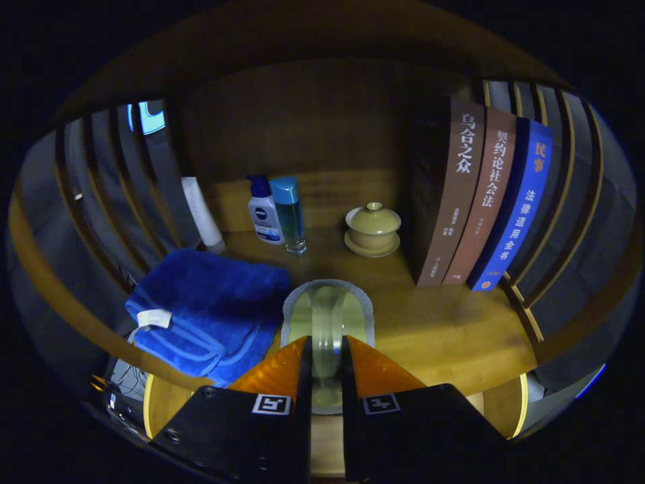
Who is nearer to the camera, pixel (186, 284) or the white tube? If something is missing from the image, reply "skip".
In the comparison between pixel (186, 284) and the white tube, the closer to the camera is pixel (186, 284).
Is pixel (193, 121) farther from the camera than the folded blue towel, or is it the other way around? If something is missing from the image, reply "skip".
Comparing how far pixel (193, 121) and the folded blue towel are from the camera, the farther is pixel (193, 121).
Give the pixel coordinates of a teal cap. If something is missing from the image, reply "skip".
(285, 190)
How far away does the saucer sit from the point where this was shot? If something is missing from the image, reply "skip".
Measured from the camera, the saucer is 32.1 centimetres away.
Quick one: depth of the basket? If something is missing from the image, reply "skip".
skip
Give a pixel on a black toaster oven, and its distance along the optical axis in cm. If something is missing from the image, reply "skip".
skip
